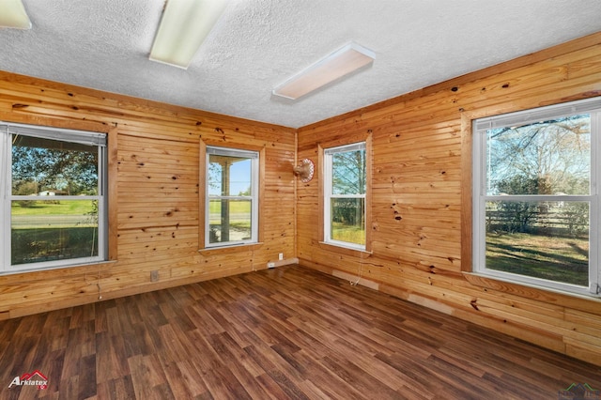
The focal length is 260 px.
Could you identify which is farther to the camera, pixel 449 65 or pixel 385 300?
pixel 385 300

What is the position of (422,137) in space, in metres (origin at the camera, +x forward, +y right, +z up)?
(3.14, 1.45, 0.74)

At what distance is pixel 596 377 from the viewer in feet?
6.19

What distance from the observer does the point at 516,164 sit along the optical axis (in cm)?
254

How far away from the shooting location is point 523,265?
2518 millimetres

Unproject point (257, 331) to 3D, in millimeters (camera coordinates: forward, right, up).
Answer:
(2490, -404, -1247)

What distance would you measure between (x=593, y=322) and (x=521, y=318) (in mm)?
451

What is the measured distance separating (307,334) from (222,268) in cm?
217

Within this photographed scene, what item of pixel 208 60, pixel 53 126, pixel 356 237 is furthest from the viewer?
pixel 356 237

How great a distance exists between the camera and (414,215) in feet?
10.5

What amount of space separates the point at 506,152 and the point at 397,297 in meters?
2.01

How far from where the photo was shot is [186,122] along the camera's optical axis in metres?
3.86

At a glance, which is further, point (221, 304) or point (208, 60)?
point (221, 304)

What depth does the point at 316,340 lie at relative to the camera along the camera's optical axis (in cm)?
235

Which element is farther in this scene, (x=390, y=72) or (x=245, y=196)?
(x=245, y=196)

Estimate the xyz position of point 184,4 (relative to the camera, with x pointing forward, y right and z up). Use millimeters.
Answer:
(1707, -751, 1268)

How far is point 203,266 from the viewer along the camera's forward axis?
3.99 metres

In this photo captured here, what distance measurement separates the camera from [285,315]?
284 cm

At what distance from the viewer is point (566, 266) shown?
2291 mm

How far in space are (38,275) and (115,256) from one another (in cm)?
69

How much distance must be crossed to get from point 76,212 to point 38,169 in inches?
23.6

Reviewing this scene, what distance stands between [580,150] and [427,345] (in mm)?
2082

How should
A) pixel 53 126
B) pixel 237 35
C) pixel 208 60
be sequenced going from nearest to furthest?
pixel 237 35, pixel 208 60, pixel 53 126
